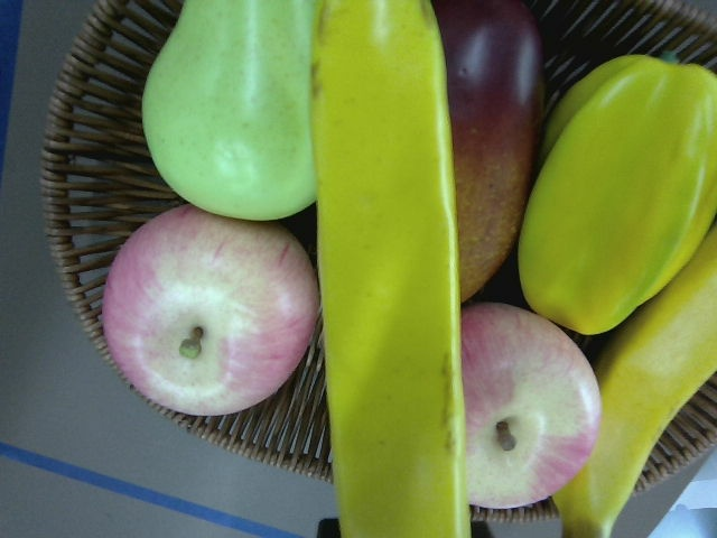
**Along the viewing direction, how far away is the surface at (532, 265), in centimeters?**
Looking through the camera, the surface at (532, 265) is about 19.9 centimeters away.

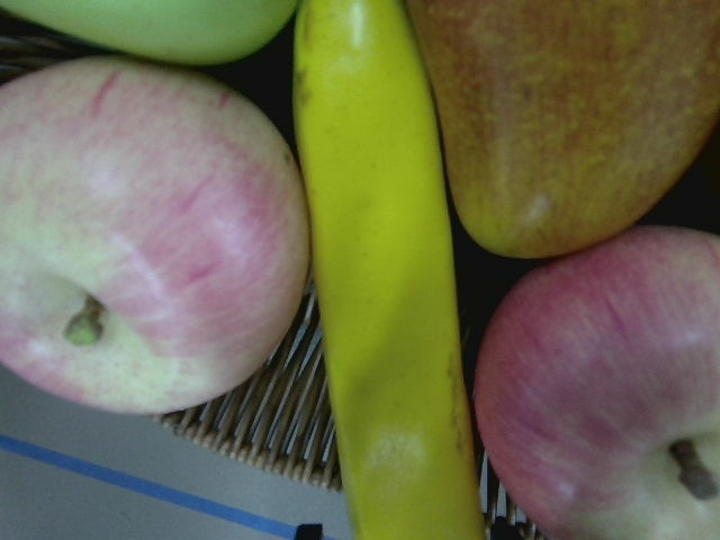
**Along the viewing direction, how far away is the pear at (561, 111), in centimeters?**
Looking through the camera, the pear at (561, 111) is about 9.2 centimeters away.

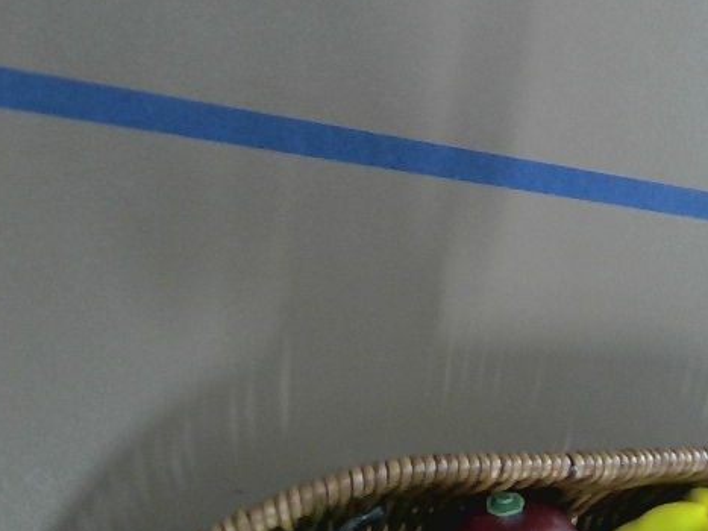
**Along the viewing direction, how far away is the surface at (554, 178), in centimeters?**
Looking through the camera, the surface at (554, 178) is about 22.7 centimeters away.

